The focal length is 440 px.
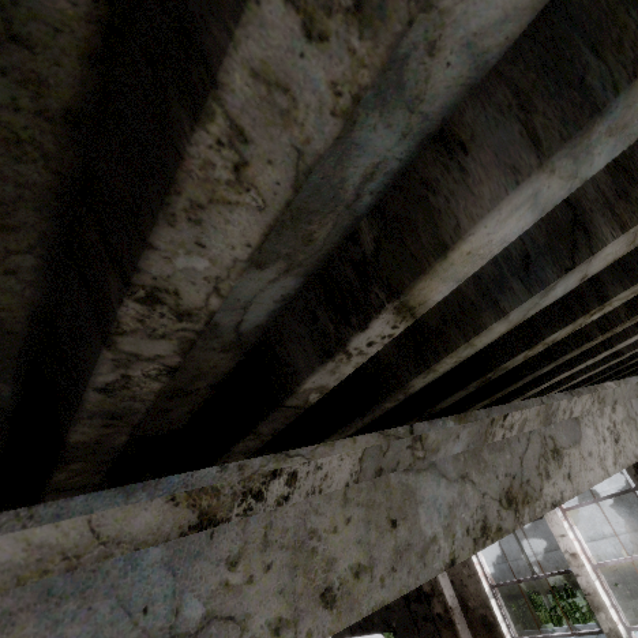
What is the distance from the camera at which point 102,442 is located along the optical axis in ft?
3.63

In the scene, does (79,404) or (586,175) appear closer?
(586,175)

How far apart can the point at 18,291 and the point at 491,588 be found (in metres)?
9.13

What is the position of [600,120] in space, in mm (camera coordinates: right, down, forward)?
(419, -296, 610)

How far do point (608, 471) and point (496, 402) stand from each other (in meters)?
0.90

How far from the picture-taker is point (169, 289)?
0.65m

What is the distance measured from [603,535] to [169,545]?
18.8m

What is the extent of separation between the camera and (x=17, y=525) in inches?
29.5

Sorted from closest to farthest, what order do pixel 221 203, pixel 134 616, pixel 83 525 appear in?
1. pixel 221 203
2. pixel 83 525
3. pixel 134 616

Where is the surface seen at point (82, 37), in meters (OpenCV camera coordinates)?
(-0.26, -0.31, 0.47)

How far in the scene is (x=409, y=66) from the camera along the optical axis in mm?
624

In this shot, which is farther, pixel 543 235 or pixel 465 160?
pixel 543 235

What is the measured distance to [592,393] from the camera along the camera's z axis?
2.07 meters

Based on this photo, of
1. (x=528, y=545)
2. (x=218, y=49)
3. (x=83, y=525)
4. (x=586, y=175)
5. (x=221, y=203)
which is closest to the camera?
(x=218, y=49)

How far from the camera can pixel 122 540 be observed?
858mm

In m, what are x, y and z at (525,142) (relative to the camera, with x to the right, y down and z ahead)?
(0.33, -0.29, 0.67)

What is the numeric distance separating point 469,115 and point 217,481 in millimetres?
863

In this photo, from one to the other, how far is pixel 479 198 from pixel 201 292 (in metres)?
0.50

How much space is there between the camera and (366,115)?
2.23 ft

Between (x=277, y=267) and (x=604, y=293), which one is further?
(x=604, y=293)

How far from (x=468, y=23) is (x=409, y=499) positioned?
120 cm

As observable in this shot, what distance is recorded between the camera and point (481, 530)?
58.5 inches

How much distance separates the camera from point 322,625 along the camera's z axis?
109cm
